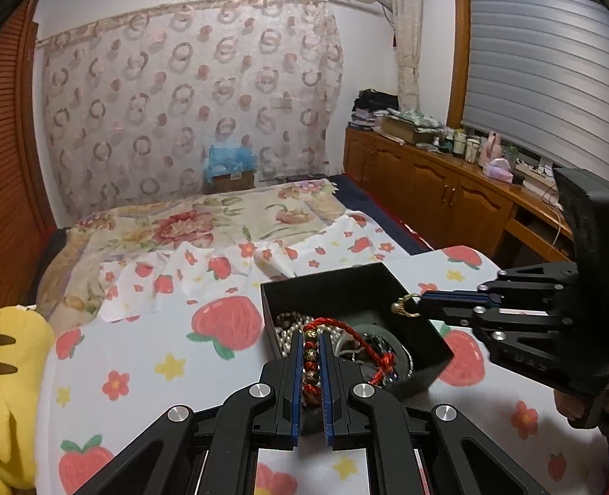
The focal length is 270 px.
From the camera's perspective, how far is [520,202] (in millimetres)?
913

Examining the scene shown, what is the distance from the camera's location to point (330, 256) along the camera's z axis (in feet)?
2.669

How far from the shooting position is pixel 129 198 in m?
1.665

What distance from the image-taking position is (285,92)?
1.755 m

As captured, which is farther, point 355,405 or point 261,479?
point 261,479

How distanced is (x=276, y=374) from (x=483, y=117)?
6.619ft

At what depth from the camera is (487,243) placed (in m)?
1.132

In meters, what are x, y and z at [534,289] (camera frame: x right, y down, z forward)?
(0.162, 0.024, 0.132)

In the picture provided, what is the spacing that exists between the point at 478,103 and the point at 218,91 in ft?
5.983

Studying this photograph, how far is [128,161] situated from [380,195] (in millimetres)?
1891

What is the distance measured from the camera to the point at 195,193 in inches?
74.89

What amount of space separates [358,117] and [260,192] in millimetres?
1266

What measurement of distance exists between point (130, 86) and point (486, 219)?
7.625 feet

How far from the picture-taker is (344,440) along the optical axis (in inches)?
2.43

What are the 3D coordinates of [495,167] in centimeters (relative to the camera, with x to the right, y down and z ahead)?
(100.2, -45.6, 108.9)

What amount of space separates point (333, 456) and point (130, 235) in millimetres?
1110

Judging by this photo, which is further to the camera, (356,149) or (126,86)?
(356,149)

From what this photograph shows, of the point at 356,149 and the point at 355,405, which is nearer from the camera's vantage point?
the point at 355,405

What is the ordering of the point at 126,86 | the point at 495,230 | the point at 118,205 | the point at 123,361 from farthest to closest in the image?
the point at 118,205 > the point at 126,86 > the point at 495,230 > the point at 123,361

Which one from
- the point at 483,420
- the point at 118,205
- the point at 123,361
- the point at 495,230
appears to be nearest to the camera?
the point at 483,420

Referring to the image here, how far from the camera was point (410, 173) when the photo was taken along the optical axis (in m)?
1.573

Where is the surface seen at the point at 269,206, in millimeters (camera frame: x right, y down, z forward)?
(-158, -187, 1176)

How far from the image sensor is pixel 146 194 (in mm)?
1718
